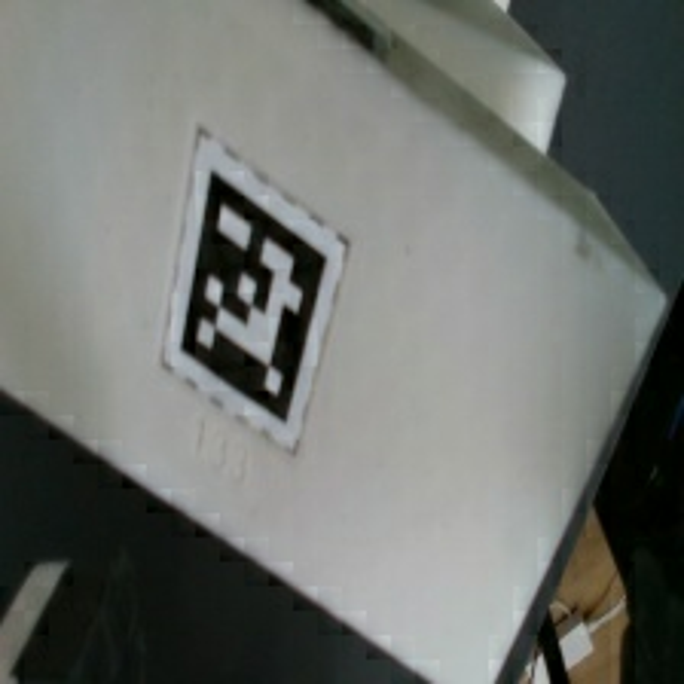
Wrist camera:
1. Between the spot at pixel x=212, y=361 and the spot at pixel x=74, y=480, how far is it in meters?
0.273
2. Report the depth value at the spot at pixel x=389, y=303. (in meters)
0.077
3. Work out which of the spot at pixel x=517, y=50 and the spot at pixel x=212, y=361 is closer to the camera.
spot at pixel x=212, y=361
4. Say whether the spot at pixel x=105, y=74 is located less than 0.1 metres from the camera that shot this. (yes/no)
Yes.
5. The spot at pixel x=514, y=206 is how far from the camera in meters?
0.072
